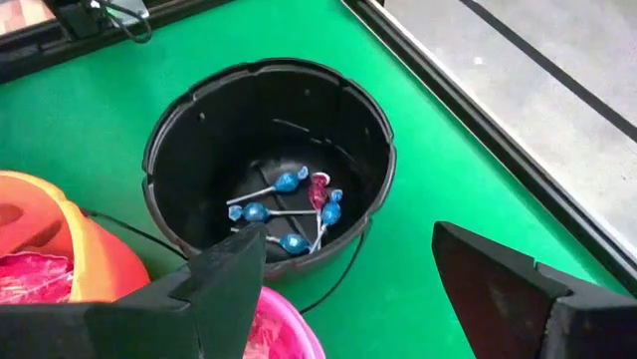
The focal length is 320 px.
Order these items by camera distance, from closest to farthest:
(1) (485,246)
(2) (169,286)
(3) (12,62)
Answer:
(2) (169,286) < (1) (485,246) < (3) (12,62)

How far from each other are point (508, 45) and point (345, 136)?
1.80 metres

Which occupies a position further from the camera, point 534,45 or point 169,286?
point 534,45

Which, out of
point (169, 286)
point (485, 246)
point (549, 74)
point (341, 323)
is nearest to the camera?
point (169, 286)

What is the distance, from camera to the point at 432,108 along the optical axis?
42.3 centimetres

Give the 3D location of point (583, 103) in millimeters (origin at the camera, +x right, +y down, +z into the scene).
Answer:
(1224, -365, 1508)

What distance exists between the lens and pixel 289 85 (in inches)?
11.38

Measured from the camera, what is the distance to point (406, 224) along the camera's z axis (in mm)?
350

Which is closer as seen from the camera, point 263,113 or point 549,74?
point 263,113

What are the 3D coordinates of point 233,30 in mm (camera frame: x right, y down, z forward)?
(-138, -229, 491)

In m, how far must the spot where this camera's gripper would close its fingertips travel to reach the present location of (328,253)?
0.09

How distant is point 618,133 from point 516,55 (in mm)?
585

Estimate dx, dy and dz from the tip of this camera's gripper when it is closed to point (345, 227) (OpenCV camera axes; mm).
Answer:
(11, 29, 216)

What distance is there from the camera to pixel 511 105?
1.50 meters

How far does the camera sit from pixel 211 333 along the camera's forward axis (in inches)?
2.60

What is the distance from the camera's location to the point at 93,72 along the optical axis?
0.45m

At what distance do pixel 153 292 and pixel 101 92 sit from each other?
0.48m

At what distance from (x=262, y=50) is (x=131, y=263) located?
337 millimetres

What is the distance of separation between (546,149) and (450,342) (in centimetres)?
141.5

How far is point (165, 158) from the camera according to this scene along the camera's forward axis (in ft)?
0.80

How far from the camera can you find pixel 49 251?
0.29m

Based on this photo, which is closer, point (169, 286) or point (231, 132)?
point (169, 286)

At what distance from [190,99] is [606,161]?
1.72 meters

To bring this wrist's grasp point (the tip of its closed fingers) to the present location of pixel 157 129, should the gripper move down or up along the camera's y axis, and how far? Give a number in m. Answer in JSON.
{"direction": "up", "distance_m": 0.057}

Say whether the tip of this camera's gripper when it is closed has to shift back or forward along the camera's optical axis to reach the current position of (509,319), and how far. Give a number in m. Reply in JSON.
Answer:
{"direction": "back", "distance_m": 0.039}

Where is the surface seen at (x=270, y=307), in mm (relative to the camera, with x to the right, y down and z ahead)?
(-36, 84, 213)

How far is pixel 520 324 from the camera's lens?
6.7 cm
